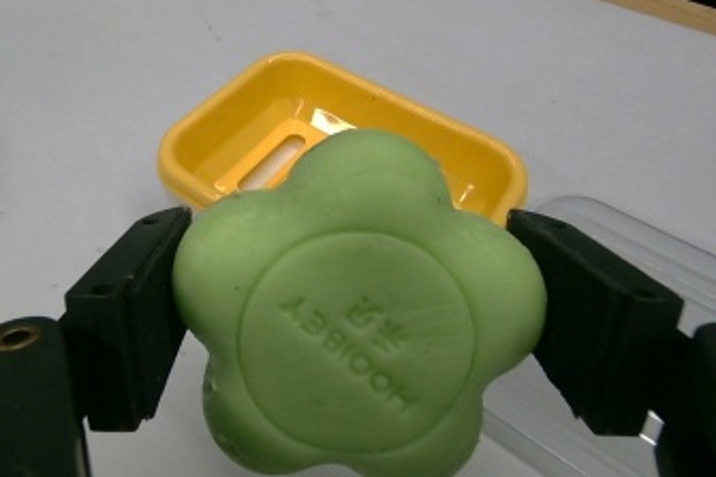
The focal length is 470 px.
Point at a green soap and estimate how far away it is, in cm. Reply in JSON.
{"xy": [362, 298], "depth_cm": 6.8}
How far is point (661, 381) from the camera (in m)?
0.068
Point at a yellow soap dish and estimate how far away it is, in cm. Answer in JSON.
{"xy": [296, 99], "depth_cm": 22.4}
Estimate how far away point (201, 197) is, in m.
0.170
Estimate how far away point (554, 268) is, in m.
0.080
